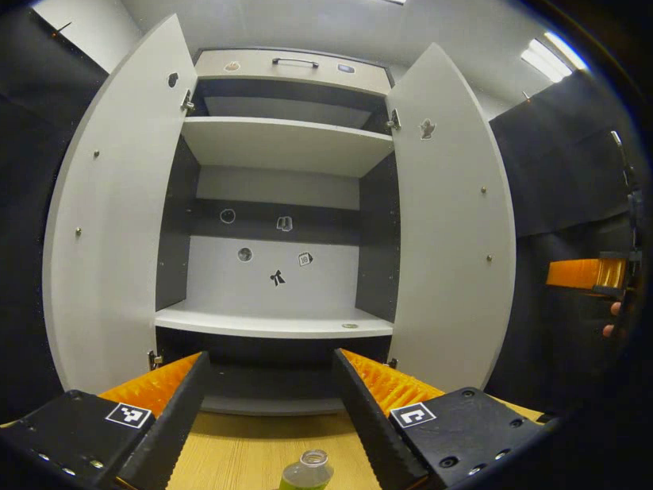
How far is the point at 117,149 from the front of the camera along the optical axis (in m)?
0.195

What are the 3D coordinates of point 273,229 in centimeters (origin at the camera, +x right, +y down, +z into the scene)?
(-14.4, -4.7, 69.0)

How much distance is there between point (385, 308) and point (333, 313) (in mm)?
151

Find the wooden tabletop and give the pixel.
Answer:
[234, 462]

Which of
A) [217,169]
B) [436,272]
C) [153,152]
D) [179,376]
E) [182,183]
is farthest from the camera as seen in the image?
[217,169]

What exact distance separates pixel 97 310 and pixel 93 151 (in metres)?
0.189

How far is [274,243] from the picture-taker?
691 mm

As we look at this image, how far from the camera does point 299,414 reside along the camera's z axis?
0.420m

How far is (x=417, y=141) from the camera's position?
429 millimetres

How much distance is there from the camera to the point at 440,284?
14.63 inches

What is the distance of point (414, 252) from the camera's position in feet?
1.482

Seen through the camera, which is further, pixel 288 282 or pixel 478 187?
pixel 288 282

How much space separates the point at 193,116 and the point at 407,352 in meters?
0.711

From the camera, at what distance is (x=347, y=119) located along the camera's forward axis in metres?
0.667

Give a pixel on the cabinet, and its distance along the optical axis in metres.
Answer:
[281, 192], 0.699 metres

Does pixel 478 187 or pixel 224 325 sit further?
pixel 224 325

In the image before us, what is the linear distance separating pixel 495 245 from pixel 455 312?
0.412ft

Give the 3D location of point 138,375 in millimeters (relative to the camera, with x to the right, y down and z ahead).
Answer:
(-267, 227, 258)

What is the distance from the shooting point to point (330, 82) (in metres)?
0.501
